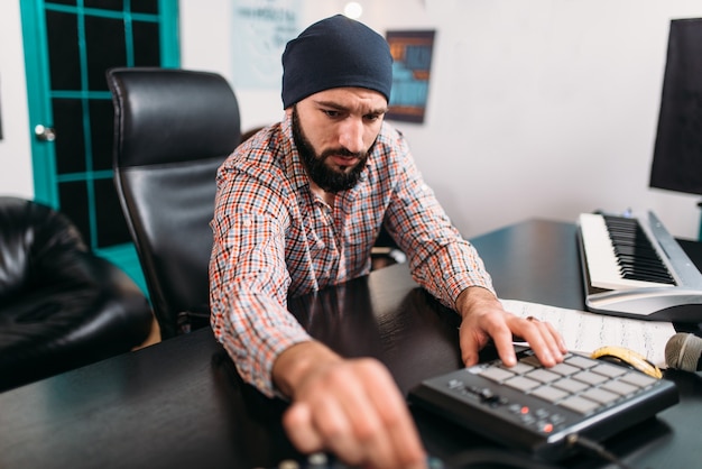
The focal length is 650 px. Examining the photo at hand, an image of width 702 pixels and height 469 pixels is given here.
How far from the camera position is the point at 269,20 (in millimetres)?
3381

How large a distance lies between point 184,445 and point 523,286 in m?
0.82

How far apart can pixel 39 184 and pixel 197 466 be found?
2.54 metres

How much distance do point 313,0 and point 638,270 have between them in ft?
9.12

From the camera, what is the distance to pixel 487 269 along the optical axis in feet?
4.61

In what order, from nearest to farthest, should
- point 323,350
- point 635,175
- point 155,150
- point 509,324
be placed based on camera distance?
point 323,350
point 509,324
point 155,150
point 635,175

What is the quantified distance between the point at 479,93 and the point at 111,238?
1.92 m

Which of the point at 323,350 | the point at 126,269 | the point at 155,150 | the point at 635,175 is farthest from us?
the point at 126,269

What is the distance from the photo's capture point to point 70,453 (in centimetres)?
65

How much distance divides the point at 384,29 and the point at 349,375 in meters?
3.15

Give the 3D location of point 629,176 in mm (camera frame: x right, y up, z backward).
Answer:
(1132, 235, -2631)

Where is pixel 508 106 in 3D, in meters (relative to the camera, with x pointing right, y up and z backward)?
(0.73, 0.59, -2.99)

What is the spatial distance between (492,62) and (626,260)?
1872 mm

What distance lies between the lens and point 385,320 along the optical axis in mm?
1058

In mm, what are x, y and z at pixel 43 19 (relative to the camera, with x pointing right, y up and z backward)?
(-1288, 899, -2711)

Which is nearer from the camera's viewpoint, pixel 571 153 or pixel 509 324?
pixel 509 324

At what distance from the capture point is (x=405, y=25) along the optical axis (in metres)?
3.33

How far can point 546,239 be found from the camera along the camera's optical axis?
5.74 ft

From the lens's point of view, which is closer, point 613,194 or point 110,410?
point 110,410

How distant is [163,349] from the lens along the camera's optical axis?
917 millimetres

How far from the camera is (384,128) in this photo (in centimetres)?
155

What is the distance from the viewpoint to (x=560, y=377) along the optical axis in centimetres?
75
